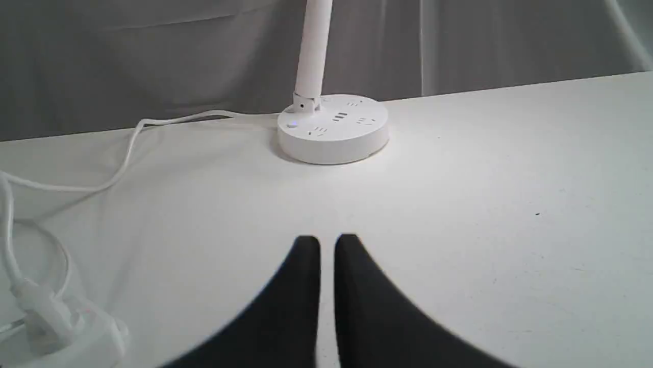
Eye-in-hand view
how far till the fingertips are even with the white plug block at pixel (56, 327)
144mm
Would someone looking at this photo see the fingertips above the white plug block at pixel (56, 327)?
yes
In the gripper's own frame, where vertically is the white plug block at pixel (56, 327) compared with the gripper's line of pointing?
down 138mm
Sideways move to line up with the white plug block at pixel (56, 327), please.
left 173mm
